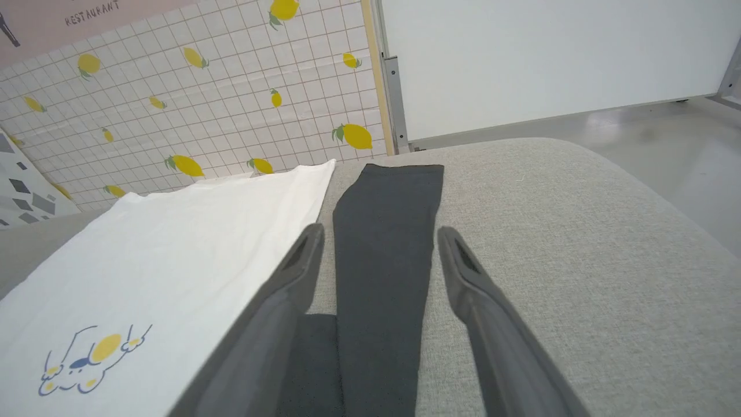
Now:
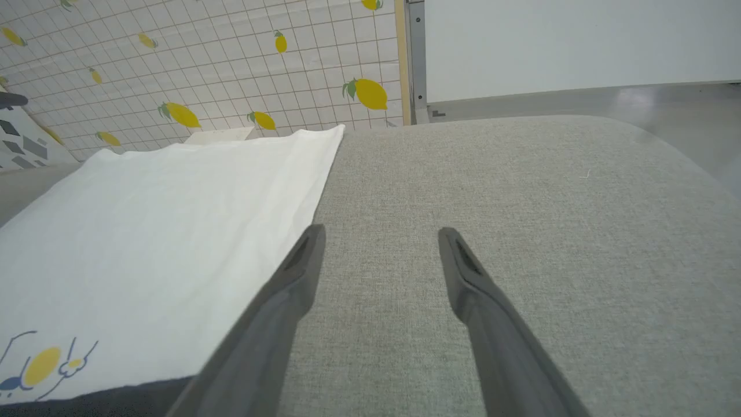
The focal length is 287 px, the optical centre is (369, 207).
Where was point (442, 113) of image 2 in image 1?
[423, 149]
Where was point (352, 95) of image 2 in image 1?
[340, 138]
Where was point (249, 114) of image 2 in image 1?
[248, 161]
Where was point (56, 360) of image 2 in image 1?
[118, 342]
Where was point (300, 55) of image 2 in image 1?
[293, 108]
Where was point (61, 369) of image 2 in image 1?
[123, 347]
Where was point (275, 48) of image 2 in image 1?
[271, 104]
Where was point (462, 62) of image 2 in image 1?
[435, 104]
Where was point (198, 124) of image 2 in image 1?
[201, 173]
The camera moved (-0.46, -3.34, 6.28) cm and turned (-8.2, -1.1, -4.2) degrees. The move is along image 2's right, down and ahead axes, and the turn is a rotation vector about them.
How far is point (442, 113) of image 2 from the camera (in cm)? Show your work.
Match in image 1: (423, 149)
Lens distortion: small
With the camera's turn undone = (423, 149) rotated by (8.2, 1.1, 4.2) degrees = (437, 109)
Parallax in x = 437 − 442 = -5 px, too small to triangulate
Depth ≈ 88.5 cm
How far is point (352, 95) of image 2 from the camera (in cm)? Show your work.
Match in image 1: (340, 138)
Lens distortion: small
With the camera's turn undone = (340, 138) rotated by (8.2, 1.1, 4.2) degrees = (351, 91)
Parallax in y = 91 − 95 = -4 px, too small to triangulate
Depth ≈ 71.3 cm
